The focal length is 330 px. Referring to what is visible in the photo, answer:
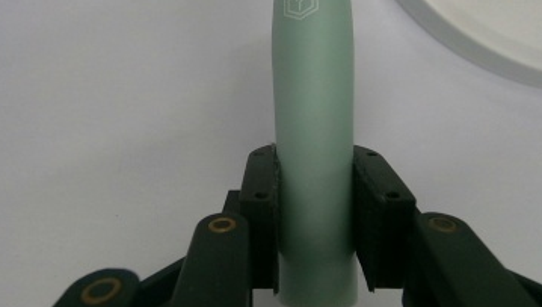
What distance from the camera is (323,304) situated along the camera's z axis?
90 mm

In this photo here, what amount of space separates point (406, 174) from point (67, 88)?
155 mm

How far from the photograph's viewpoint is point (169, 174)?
0.139 metres

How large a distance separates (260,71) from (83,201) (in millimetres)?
93

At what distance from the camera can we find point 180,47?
153mm

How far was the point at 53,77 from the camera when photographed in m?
0.147

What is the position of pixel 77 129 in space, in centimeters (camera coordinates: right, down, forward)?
(-8.3, -1.0, 14.2)

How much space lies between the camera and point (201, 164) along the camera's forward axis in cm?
14.1

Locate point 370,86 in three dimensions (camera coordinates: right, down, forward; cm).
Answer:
(4.7, -3.1, 15.2)

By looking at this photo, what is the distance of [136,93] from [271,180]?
0.094 metres

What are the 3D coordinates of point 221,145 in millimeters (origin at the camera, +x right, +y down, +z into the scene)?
(-21, -3, 143)

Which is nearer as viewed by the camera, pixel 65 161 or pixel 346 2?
pixel 346 2

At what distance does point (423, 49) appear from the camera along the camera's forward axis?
158 millimetres

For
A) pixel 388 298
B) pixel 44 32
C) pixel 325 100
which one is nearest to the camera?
pixel 325 100

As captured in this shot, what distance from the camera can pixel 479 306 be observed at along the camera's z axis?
4.8cm

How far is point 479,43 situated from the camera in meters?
0.148

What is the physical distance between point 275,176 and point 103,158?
0.089 meters

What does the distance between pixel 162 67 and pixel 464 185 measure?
0.146 m

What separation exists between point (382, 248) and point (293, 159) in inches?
1.27

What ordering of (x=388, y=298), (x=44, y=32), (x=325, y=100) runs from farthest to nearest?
(x=44, y=32)
(x=388, y=298)
(x=325, y=100)

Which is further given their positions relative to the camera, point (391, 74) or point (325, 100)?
point (391, 74)

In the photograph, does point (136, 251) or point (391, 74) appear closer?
point (136, 251)

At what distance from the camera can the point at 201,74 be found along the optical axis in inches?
5.91
